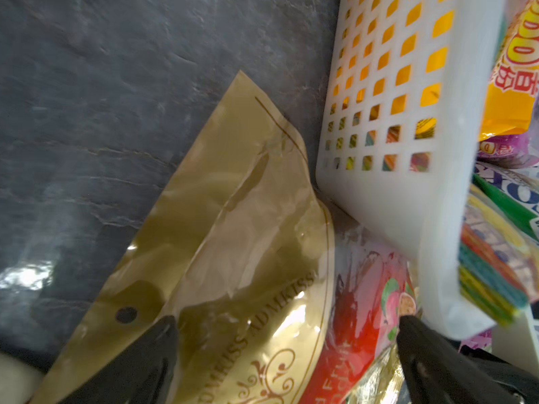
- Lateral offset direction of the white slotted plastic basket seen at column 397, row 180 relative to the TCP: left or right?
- Right, no doubt.
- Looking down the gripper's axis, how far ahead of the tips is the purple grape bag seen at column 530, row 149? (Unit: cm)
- Looks like 13 centimeters.
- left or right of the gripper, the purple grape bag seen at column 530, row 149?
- Confirmed: right.
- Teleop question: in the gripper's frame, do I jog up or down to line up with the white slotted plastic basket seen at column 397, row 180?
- You'd move up.
